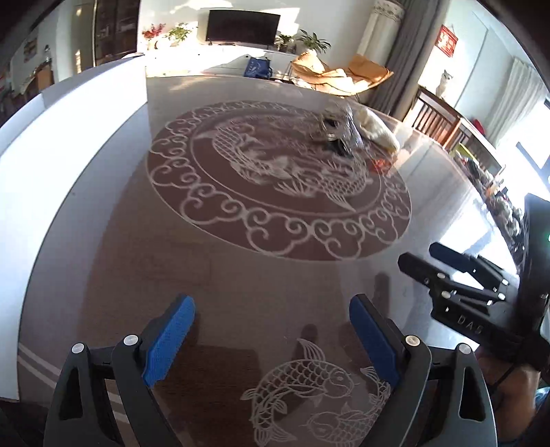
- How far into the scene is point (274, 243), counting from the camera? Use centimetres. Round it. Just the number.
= 17
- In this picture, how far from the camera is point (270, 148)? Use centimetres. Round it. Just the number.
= 24
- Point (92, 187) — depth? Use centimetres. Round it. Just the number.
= 16
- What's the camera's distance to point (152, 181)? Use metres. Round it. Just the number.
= 0.18
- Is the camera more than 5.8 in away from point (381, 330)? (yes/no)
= No
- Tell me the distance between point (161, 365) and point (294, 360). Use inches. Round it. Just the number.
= 3
